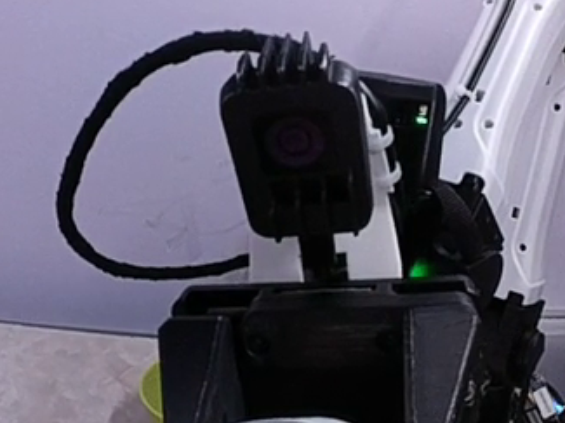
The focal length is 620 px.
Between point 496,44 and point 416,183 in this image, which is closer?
point 416,183

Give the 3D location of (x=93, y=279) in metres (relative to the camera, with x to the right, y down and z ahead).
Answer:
(-0.231, 0.083, 0.724)

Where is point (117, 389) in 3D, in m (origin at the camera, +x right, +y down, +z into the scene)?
(-0.159, 0.172, 0.565)

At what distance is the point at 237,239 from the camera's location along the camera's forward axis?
2.311 feet

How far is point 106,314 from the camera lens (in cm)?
74.2

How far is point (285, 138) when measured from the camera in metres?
0.166

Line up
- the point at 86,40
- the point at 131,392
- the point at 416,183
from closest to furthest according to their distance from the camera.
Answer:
the point at 416,183 → the point at 131,392 → the point at 86,40

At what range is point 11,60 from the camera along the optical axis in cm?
63.0

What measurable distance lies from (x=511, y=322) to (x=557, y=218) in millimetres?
307

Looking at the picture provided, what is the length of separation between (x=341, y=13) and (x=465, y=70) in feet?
0.942

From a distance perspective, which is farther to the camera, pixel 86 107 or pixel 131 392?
pixel 86 107

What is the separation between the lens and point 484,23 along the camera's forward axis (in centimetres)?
36.5

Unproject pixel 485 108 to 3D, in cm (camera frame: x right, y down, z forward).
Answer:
(11.6, -5.8, 33.4)

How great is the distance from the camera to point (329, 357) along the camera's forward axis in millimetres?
182

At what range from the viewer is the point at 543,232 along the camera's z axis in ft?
1.438

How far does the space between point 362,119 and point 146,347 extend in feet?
1.724

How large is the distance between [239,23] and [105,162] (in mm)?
216

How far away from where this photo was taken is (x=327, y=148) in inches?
6.62

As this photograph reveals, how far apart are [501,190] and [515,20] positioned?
10.9cm

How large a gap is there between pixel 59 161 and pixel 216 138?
0.185 m

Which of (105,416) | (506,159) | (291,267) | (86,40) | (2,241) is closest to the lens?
(291,267)

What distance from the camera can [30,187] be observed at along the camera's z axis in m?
0.684
